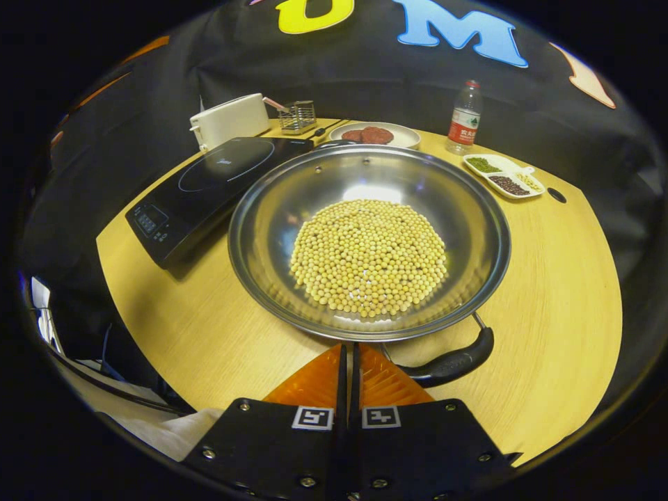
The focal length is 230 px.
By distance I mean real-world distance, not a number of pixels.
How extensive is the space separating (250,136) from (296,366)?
0.66 meters

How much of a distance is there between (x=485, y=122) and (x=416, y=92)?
0.707 feet

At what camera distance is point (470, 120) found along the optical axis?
336 millimetres

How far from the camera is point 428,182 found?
24.9cm

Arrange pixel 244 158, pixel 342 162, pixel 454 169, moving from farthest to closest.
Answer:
pixel 244 158
pixel 342 162
pixel 454 169

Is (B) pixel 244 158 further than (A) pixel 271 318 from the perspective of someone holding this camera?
Yes

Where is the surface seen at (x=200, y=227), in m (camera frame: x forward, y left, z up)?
(0.247, 0.172, 0.033)

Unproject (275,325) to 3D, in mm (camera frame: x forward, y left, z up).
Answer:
(205, 60, -85)

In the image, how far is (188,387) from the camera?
0.16m

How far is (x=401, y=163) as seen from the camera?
259 millimetres

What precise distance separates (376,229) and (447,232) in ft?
0.27

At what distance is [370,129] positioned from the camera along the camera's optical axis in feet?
1.50

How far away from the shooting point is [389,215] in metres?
0.26

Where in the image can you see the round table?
(563, 334)

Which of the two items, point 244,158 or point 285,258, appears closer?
point 285,258

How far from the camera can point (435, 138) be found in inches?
19.74

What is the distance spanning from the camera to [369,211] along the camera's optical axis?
270mm

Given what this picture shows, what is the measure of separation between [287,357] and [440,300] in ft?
0.51
